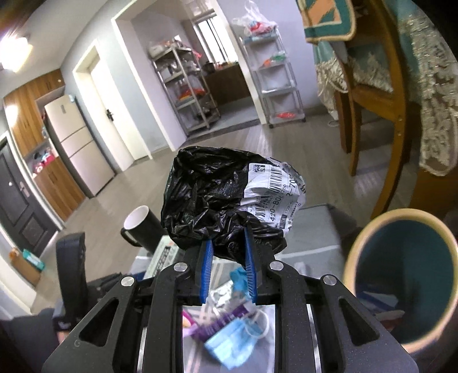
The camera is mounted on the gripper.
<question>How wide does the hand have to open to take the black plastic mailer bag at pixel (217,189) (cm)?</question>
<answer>About 9.6 cm, judging by the image.</answer>
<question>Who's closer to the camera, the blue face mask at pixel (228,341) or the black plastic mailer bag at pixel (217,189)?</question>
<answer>The black plastic mailer bag is in front.</answer>
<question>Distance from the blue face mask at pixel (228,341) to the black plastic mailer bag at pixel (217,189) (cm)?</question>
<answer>approx 22.1 cm</answer>
